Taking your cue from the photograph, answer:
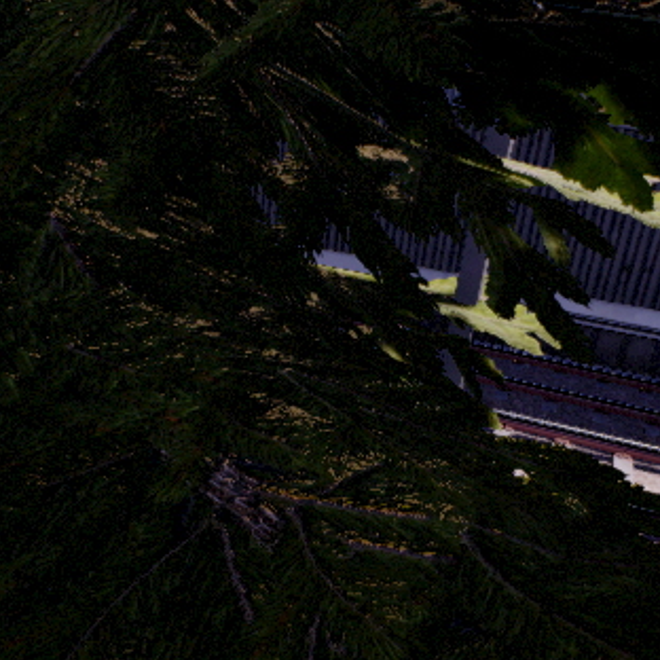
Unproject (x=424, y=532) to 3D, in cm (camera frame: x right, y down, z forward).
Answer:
(15, 34, 106)

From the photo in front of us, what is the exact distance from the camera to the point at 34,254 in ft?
6.55

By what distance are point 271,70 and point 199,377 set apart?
183 centimetres

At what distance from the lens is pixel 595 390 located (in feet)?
39.0

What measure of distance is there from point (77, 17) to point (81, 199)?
125 cm

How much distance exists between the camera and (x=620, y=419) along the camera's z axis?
10.3 metres

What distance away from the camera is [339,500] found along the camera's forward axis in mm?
1137

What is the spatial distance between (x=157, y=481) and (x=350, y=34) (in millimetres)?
798

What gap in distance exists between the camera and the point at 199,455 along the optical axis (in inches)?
49.5

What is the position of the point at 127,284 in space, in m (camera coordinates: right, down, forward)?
(-0.57, -0.11, 1.98)

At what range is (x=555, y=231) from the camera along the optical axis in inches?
116

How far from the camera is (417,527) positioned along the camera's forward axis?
107cm

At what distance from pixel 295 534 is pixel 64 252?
52.0 inches

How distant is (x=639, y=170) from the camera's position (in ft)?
10.2

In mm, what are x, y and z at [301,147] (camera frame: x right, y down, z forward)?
(-94, -604, 2466)

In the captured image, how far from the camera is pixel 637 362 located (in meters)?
10.1
